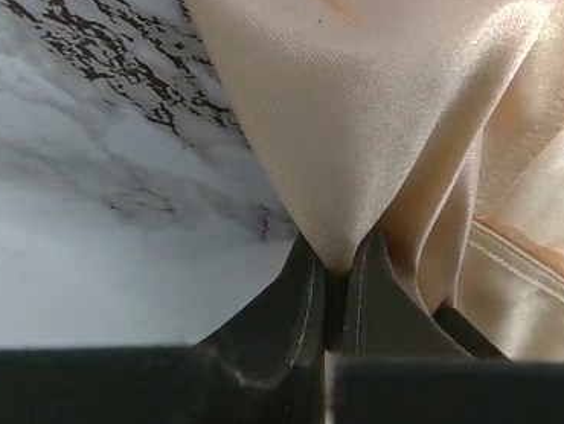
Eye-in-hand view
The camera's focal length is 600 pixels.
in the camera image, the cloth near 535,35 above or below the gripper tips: above
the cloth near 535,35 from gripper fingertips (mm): 67
